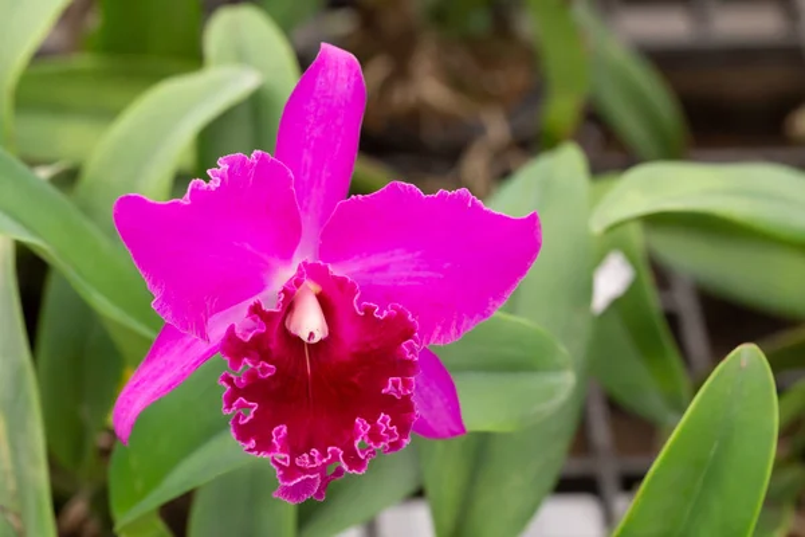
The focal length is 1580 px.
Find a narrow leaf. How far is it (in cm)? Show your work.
Position in the image: (637, 341)
Edge pixels: (619, 228), (659, 424)
Span in the image = √((659 - 619)² + (424 - 228)²) = 200 px
Actual span ≈ 8.5 cm
Depth = focal length × actual span / span in the image = 1580 × 8.5 / 200 = 67.2 cm
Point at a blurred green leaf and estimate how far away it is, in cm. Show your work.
Position in the image: (561, 246)
Edge pixels: (548, 152), (577, 364)
Span in the image = √((577 - 548)² + (364 - 152)²) = 214 px
Actual span ≈ 8.1 cm
Depth = focal length × actual span / span in the image = 1580 × 8.1 / 214 = 59.8 cm
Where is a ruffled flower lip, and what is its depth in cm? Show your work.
Position in the image: (319, 383)
Edge pixels: (290, 501), (349, 281)
Span in the image = √((349 - 290)² + (501 - 281)²) = 228 px
Actual span ≈ 7.1 cm
Depth = focal length × actual span / span in the image = 1580 × 7.1 / 228 = 49.2 cm
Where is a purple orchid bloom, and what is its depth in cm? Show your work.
Position in the image: (318, 290)
Edge pixels: (117, 415), (471, 198)
Span in the image = √((471 - 117)² + (415 - 198)²) = 415 px
Actual span ≈ 13.0 cm
Depth = focal length × actual span / span in the image = 1580 × 13.0 / 415 = 49.5 cm
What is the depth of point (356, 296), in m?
0.493
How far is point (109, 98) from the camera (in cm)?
70.2
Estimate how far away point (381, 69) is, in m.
0.917
